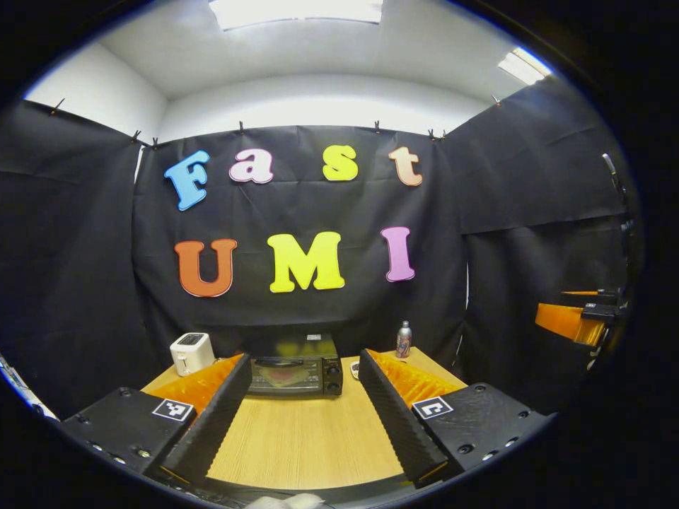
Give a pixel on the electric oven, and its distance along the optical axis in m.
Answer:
[296, 373], 0.581 m

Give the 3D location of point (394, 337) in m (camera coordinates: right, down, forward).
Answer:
(0.291, 0.473, 1.060)

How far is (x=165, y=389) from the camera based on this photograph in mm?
67

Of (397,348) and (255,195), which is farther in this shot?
(255,195)

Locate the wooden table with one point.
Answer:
[309,445]

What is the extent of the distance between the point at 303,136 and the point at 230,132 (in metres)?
0.42

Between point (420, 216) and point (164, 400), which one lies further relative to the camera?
point (420, 216)

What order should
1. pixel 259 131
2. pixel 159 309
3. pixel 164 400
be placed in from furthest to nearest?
pixel 259 131 > pixel 159 309 > pixel 164 400

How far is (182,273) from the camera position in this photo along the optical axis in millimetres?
864

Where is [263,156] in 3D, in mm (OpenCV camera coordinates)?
(-373, -579, 1016)

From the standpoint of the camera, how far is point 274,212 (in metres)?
1.01

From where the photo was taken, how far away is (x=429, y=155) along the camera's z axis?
3.920ft

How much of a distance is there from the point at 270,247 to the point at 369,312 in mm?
580

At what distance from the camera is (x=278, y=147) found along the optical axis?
1.04m

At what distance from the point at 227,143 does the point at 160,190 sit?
470 millimetres

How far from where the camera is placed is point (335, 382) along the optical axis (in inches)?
22.17

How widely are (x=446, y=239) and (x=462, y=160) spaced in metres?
0.54

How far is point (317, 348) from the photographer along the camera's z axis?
62.7cm

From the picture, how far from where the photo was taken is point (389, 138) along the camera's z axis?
1.16 metres
